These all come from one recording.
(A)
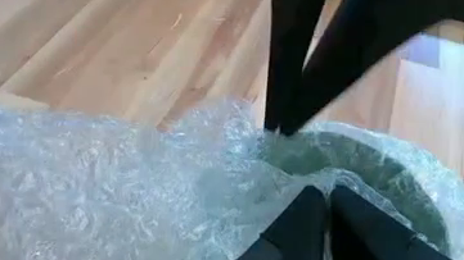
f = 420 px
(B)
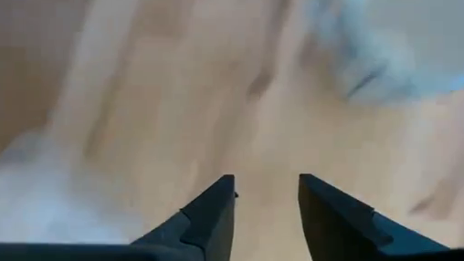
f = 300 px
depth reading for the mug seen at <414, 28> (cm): 24.7
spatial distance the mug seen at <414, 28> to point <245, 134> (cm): 16.6
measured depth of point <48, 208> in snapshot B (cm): 26.3
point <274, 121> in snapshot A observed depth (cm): 15.9
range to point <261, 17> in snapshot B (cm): 26.2
